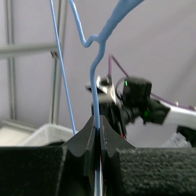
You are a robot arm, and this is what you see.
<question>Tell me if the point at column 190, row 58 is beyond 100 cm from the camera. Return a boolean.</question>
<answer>False</answer>
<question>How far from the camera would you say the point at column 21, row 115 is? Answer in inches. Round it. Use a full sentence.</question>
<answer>The point at column 21, row 115 is at a depth of 40 in.</answer>
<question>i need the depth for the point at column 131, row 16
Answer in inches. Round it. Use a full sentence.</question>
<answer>The point at column 131, row 16 has a depth from the camera of 27 in.</answer>
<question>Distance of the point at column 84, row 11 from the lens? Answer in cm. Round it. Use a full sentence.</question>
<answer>The range from the camera to the point at column 84, row 11 is 71 cm.</answer>
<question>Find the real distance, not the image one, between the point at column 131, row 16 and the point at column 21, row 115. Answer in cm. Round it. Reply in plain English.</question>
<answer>Straight-line distance, the point at column 131, row 16 to the point at column 21, row 115: 84 cm.</answer>
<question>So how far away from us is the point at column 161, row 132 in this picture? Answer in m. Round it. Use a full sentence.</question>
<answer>The point at column 161, row 132 appears at a camera distance of 0.85 m.</answer>
